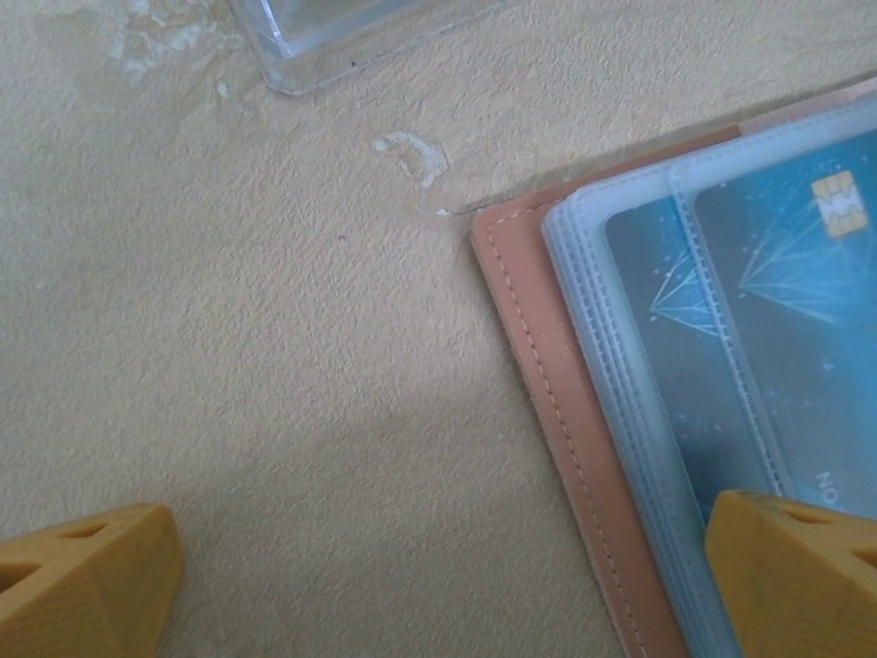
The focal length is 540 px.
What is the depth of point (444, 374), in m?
0.104
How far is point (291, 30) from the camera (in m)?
0.108
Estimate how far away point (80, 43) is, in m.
0.106
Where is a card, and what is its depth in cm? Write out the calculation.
Pixel: (672, 314)
Edges: (651, 370), (721, 346)
Span in pixels = √((721 − 651)² + (370 − 346)²) = 74 px
True span ≈ 1.3 cm
Depth = focal length × true span / span in pixels = 540 × 1.3 / 74 = 9.5 cm
